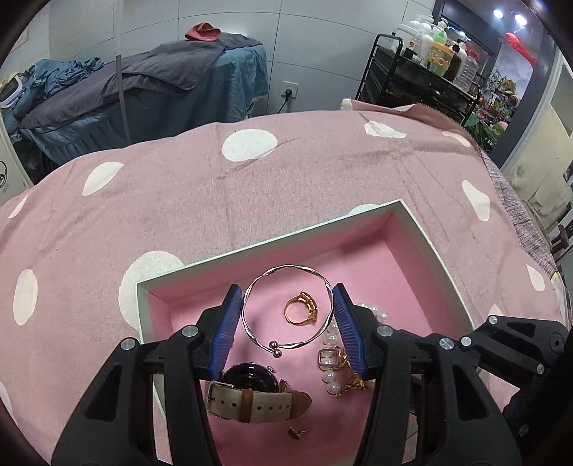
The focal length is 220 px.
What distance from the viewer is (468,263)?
17.4 cm

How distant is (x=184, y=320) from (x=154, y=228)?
90mm

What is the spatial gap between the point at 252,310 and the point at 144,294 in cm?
7.8

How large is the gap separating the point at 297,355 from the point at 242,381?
0.043 meters

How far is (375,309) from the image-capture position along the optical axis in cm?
15.2

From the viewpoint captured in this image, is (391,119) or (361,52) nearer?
(391,119)

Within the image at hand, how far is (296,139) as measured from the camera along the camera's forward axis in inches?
10.22

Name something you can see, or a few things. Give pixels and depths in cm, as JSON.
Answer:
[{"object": "bed", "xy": [179, 201], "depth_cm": 19.6}]

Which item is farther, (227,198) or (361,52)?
(361,52)

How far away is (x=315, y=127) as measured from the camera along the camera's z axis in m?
0.281

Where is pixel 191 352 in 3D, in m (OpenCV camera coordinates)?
(-0.035, 0.045, 0.067)

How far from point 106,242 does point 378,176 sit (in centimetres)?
29.6

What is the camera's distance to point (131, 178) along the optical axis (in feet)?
0.672

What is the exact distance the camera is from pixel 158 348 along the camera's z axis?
0.224ft

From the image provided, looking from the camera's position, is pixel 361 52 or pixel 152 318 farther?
pixel 361 52

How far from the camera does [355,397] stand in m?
0.120

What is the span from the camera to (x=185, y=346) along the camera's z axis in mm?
66

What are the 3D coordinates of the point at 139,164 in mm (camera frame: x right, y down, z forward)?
(-180, -82, 218)
